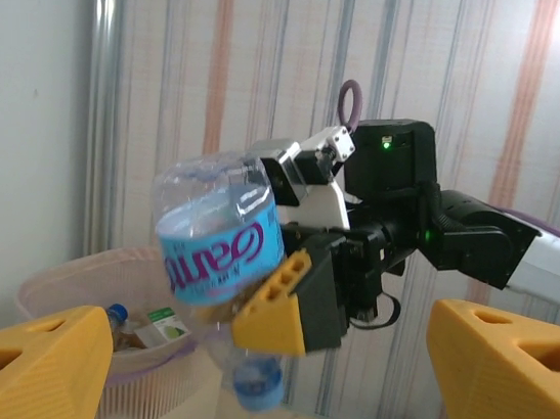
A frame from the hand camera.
Along its own axes, the gripper should go toward the bin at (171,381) by 10.6cm to the left and 33.8cm down.
The lateral correction needed for the bottle at (217,228) is to the left.
In the pointing direction, the distance still to close between the jaws and the bin is 23.1cm.
